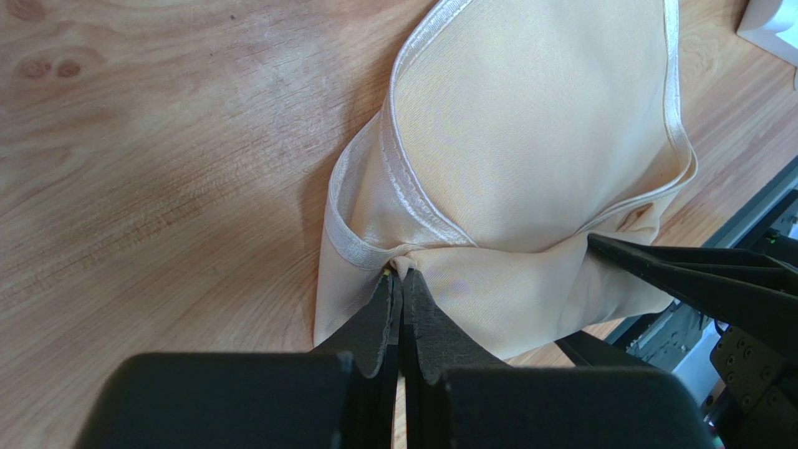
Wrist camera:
Operator: How far past the fingertips, in the pointing direction, is the cloth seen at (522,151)?
Options: 1 inch | 2 inches
Robot: 2 inches
Operator: aim check on the cloth, tolerance 1 inch
Options: No | Yes
Robot: No
